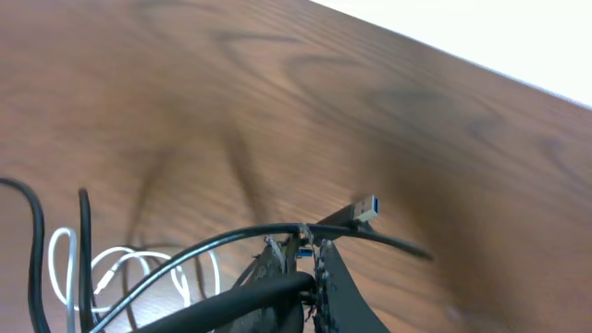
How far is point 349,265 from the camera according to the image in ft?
1.041

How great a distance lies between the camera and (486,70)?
0.394m

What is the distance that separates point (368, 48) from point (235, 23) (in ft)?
0.570

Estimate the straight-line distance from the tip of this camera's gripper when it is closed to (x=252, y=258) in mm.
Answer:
228

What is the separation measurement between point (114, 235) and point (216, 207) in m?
0.106

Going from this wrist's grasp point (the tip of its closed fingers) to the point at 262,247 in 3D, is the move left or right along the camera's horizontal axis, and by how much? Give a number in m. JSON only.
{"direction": "left", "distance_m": 0.032}

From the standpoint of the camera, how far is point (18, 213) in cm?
30.2

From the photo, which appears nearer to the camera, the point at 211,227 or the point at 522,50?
the point at 211,227

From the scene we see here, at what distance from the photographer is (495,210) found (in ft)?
1.138

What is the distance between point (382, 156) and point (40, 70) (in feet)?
1.338

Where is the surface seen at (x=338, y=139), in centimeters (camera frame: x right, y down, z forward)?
(5.3, -3.0, 35.2)

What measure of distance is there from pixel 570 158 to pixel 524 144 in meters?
0.061

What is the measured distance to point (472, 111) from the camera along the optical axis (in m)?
0.377

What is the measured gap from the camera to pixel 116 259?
299 mm

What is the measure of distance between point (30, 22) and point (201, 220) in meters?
0.318

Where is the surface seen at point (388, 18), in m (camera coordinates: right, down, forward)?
(0.123, -0.187, 0.383)

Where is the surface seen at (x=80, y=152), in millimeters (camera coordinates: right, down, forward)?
(-230, -14, 323)

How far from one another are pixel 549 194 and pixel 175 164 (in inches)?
17.34

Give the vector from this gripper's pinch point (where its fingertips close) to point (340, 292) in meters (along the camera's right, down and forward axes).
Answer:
(0.011, -0.005, -0.025)

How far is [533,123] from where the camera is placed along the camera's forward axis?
1.247ft

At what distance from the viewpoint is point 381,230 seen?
1.081ft

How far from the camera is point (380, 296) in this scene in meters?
0.312

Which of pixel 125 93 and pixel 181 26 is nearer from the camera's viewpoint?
pixel 125 93

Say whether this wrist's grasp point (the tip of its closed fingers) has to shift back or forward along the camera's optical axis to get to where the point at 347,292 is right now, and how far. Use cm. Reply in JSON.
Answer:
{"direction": "back", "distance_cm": 2.5}
